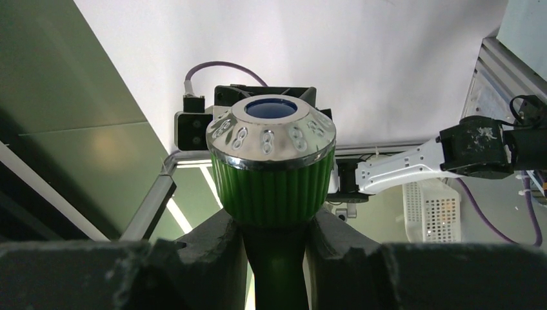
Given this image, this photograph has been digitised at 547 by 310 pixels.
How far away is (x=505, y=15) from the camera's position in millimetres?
520

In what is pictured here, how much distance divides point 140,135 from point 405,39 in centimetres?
112.5

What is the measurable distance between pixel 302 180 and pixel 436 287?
0.046m

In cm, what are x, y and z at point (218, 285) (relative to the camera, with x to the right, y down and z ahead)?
(-1.3, 3.0, 6.4)

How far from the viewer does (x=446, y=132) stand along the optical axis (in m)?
0.427

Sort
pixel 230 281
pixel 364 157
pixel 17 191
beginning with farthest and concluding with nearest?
1. pixel 17 191
2. pixel 364 157
3. pixel 230 281

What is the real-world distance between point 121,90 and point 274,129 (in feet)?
4.070

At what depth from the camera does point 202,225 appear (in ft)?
0.298

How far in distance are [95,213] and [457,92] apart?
2.023 meters

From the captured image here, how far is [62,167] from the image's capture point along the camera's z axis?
4.918 ft

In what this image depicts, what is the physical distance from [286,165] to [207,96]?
784 millimetres

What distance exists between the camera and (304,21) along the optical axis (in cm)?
63.1

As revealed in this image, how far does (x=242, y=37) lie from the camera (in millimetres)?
675

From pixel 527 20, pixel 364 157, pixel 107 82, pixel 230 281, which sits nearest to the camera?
pixel 230 281

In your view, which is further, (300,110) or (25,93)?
(25,93)

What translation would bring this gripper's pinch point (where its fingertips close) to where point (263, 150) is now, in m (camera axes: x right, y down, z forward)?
(-0.002, -0.019, -0.080)

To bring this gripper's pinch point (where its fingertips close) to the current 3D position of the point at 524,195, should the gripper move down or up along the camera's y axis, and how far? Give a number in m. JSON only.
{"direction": "down", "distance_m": 0.052}

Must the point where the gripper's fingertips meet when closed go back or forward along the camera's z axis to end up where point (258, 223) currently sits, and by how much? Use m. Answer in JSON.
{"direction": "back", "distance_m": 0.068}

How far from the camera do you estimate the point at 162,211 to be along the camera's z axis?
840mm

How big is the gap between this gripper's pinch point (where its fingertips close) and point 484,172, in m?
0.382

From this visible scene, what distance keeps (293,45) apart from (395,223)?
95.2cm

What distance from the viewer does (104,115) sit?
121.0cm

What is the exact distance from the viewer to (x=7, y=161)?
128.6 centimetres

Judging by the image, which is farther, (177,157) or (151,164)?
(151,164)

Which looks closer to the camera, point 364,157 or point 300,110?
point 300,110

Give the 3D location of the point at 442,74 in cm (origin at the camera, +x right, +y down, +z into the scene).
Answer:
(40.6, -19.6, 66.8)

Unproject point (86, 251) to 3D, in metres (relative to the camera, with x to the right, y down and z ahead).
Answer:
(-0.023, 0.012, 0.034)
